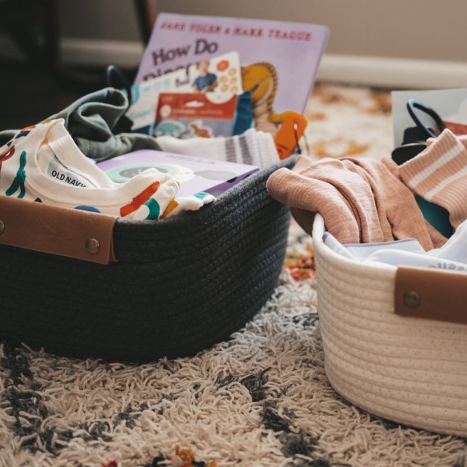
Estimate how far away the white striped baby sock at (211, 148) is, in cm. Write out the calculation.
Endpoints: (156, 138), (279, 161)
Actual span: about 18.8 cm
Span in the image = sqrt((279 - 156)^2 + (161 - 138)^2) = 125 px
Focal length: about 660 px
Depth = focal length * actual span / span in the image = 660 * 18.8 / 125 = 99.3 cm
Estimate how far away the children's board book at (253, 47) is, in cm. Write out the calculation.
Endpoints: (148, 41), (317, 73)
Actual span: about 29.1 cm
Span in the image = sqrt((317 - 148)^2 + (73 - 41)^2) = 172 px
Depth = focal length * actual span / span in the image = 660 * 29.1 / 172 = 111.7 cm
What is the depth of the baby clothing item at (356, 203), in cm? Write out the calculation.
Endpoints: (267, 179), (446, 239)
Actual span: about 23.4 cm
Span in the image = sqrt((446 - 267)^2 + (239 - 179)^2) = 189 px
Depth = focal length * actual span / span in the image = 660 * 23.4 / 189 = 81.7 cm
